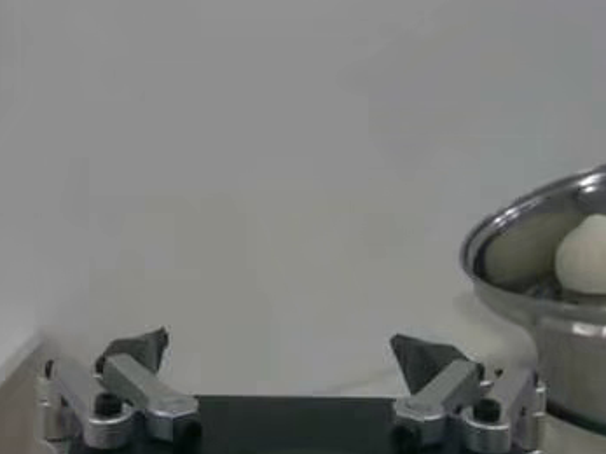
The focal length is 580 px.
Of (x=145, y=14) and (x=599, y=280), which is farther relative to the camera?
(x=145, y=14)

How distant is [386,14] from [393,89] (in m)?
0.086

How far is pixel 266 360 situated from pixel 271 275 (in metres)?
0.111

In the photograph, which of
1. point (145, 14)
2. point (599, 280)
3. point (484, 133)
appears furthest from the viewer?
point (484, 133)

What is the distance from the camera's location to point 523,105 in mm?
689

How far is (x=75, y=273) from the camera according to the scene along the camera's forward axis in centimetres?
69.4

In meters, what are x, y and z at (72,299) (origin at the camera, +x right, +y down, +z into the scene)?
(-0.289, 0.090, 0.700)

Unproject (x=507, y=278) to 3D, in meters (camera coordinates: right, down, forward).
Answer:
(0.158, 0.039, 0.463)

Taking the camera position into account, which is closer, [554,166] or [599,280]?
[599,280]

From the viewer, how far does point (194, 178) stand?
681 millimetres

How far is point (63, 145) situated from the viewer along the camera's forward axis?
2.181 feet

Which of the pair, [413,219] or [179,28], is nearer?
[179,28]

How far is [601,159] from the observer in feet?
2.323

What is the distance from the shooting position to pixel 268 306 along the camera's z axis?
715 mm

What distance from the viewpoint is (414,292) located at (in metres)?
0.722

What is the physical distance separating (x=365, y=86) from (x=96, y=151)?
329 mm

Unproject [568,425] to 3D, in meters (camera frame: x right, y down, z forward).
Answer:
(0.149, 0.111, 0.340)

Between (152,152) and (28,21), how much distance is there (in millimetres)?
209

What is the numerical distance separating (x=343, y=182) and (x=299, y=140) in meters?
0.072

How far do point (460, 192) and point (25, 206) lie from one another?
20.76 inches

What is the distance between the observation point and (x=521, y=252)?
47.8 cm

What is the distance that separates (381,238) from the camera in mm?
708

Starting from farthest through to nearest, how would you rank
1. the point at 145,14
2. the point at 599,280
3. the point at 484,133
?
the point at 484,133, the point at 145,14, the point at 599,280
